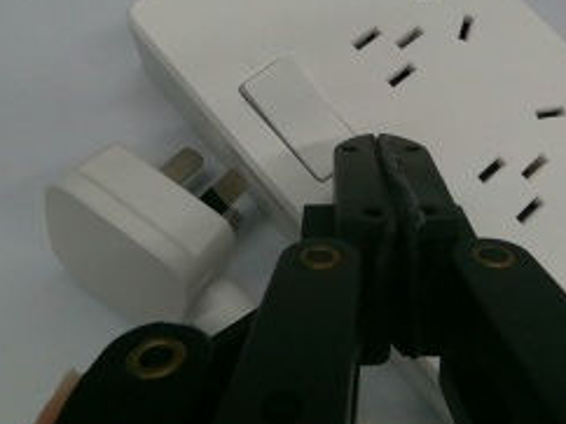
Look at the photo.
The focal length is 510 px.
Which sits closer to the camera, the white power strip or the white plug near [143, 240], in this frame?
the white plug
